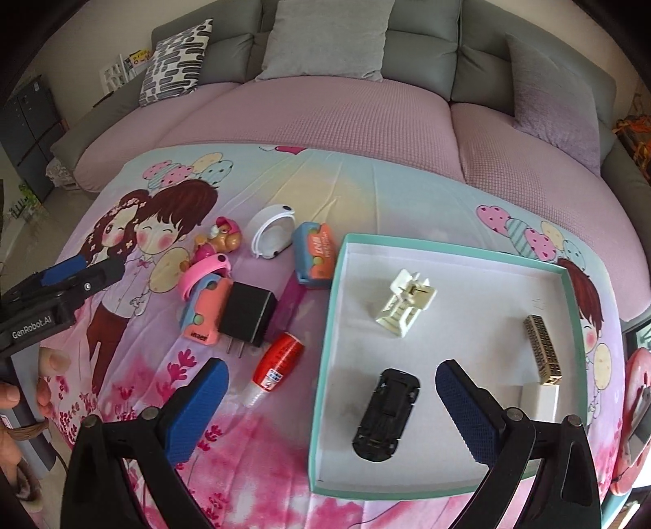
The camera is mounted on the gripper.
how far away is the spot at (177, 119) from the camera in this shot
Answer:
54.5 centimetres
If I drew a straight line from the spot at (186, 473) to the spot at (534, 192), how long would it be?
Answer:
65.9 centimetres
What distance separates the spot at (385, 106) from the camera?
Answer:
45.3 centimetres
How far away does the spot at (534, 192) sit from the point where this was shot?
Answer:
33.3 centimetres
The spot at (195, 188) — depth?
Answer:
32.5 centimetres
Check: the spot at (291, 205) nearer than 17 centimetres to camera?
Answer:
No
